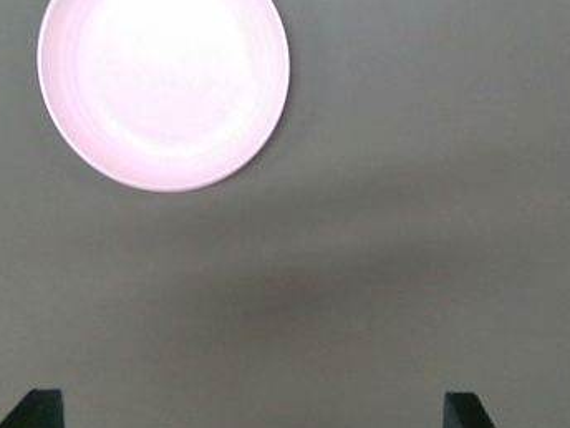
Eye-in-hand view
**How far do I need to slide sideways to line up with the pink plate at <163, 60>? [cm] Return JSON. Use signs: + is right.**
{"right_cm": -9.7}

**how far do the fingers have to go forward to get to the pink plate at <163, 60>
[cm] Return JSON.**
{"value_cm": 36.2}

